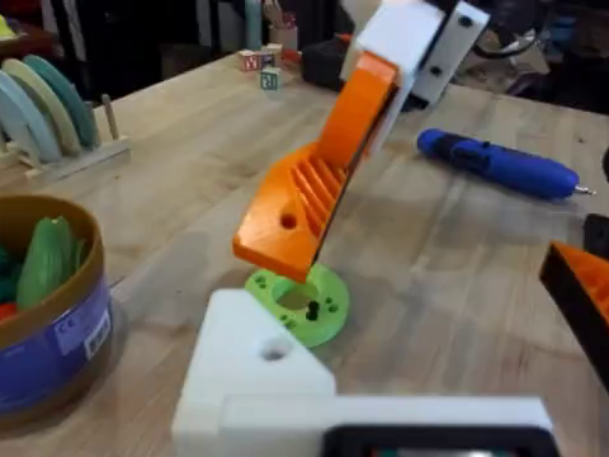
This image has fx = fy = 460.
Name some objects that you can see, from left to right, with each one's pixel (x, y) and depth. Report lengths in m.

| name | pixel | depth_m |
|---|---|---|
| green toy vegetable | [52, 253] | 0.291 |
| wooden letter block | [249, 60] | 0.887 |
| wooden letter block | [267, 60] | 0.899 |
| wooden letter block | [269, 78] | 0.809 |
| wooden letter block | [275, 50] | 0.925 |
| green plastic ring | [311, 329] | 0.352 |
| blue electric screwdriver | [544, 178] | 0.556 |

